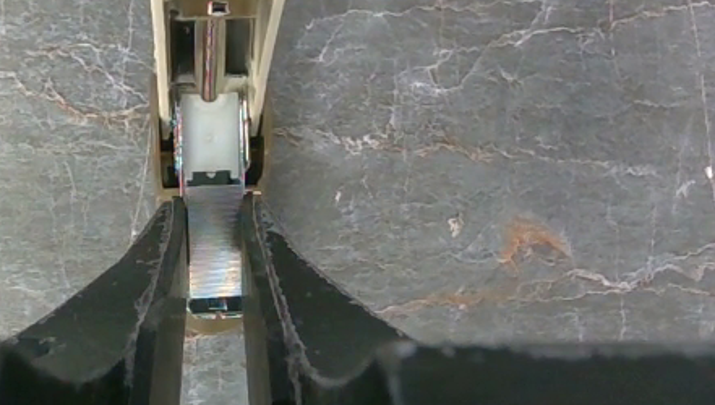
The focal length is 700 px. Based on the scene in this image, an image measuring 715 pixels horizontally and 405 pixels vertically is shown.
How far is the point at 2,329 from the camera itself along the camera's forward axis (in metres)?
0.171

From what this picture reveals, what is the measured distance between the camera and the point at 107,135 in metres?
0.169

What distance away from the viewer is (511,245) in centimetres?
20.2

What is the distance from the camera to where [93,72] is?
0.541 ft

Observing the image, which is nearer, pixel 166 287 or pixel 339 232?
pixel 166 287

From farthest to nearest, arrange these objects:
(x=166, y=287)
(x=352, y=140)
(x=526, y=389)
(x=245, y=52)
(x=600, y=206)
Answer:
(x=600, y=206) → (x=352, y=140) → (x=245, y=52) → (x=166, y=287) → (x=526, y=389)

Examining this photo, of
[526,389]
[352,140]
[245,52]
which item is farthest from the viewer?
[352,140]

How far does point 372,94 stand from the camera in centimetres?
18.4

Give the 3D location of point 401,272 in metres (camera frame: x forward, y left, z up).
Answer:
(0.195, -0.011, -0.018)

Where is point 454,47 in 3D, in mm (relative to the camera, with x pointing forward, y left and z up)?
(188, -25, 41)

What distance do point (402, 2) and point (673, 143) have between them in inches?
3.33

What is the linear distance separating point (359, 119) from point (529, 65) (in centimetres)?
4.8

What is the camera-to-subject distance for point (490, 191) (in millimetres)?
197

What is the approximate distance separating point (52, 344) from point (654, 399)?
59mm

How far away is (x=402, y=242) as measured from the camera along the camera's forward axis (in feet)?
0.635

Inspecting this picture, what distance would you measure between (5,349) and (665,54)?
20.1cm

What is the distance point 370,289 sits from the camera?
0.194 metres

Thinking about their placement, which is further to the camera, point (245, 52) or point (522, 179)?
point (522, 179)

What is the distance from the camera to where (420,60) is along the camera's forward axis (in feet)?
0.610

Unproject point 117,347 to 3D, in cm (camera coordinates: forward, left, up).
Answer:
(7.3, 2.5, -1.5)

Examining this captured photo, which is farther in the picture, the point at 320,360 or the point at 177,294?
the point at 177,294
